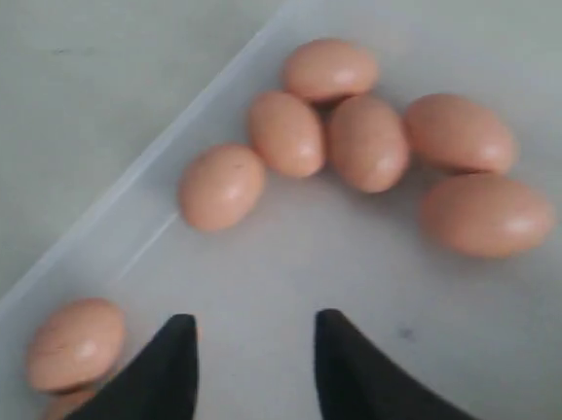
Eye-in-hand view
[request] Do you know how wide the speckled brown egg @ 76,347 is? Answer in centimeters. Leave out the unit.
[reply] 5.5
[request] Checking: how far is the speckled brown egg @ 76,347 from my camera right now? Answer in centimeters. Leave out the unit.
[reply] 24.2
